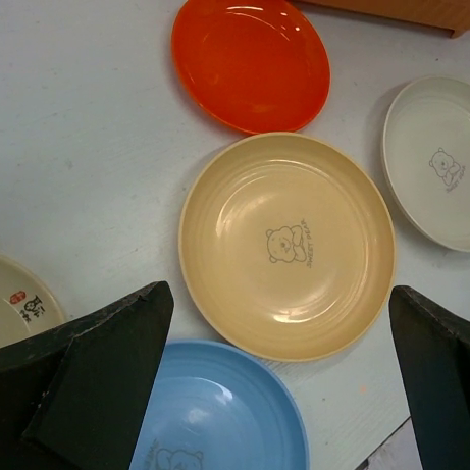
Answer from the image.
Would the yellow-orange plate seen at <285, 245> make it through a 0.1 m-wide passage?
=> no
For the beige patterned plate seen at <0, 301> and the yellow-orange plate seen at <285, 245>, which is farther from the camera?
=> yellow-orange plate
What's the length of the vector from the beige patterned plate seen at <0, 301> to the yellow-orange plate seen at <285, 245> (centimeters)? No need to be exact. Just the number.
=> 22
